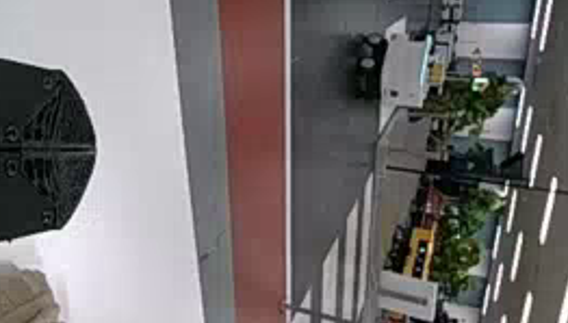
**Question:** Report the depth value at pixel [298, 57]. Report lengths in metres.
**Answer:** That's 3.245m.

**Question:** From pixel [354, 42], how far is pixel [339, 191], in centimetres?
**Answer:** Looks like 155.8cm.

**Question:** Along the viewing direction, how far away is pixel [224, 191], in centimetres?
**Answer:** Pixel [224, 191] sits about 243.7cm away.

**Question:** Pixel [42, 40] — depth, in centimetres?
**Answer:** About 32.0cm.

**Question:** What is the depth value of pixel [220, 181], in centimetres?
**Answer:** Depth: 236.6cm.

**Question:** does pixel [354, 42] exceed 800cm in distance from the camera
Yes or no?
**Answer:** No

